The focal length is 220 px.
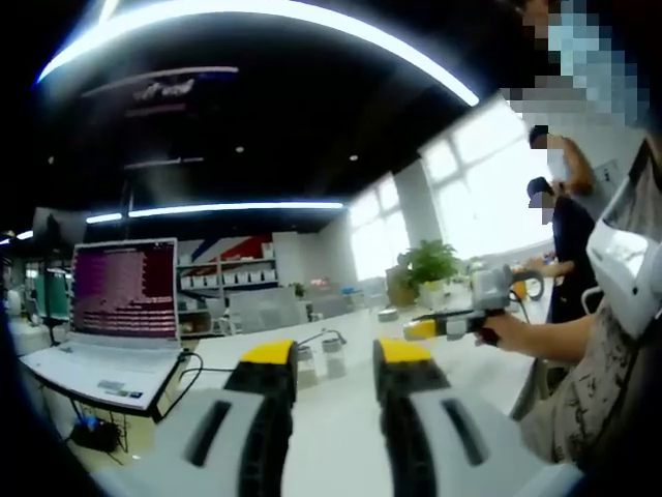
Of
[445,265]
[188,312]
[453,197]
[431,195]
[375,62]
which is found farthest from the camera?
[188,312]

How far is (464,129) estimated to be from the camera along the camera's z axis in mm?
2183

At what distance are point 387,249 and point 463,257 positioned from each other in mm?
1561

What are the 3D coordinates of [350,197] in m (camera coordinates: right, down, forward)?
(0.328, -1.094, 4.788)

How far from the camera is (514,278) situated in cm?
58.1

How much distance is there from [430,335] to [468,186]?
8.844 feet

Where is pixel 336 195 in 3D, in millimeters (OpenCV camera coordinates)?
(24, -1116, 4684)

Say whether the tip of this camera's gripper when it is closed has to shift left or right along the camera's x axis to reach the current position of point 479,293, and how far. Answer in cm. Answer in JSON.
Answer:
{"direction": "right", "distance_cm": 23.4}

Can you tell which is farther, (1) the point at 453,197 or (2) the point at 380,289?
(1) the point at 453,197

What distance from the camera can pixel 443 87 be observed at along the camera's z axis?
189.6cm

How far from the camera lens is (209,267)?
4.584m

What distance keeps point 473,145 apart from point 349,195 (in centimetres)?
297.6

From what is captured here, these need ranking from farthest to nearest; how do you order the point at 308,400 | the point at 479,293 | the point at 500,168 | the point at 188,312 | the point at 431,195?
the point at 188,312, the point at 431,195, the point at 500,168, the point at 308,400, the point at 479,293

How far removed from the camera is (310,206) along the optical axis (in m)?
4.301

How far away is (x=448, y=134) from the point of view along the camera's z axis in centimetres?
243.1

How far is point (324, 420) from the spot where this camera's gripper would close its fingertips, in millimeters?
264

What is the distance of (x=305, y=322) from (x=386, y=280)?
1852mm

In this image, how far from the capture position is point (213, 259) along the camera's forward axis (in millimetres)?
4717

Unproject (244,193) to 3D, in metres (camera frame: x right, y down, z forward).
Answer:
(-1.729, -1.000, 3.767)

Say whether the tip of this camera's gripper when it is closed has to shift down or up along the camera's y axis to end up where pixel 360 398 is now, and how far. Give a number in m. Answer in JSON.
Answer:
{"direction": "down", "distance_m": 0.226}

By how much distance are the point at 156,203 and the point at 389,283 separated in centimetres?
422.4

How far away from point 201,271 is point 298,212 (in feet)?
9.303

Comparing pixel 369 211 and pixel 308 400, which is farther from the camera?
pixel 369 211

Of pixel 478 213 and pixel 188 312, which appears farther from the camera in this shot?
pixel 188 312

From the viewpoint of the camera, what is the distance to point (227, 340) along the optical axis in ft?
3.109

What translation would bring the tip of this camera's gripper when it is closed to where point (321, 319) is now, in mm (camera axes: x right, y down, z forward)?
(-144, 698, 1983)

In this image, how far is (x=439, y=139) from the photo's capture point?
8.497 ft
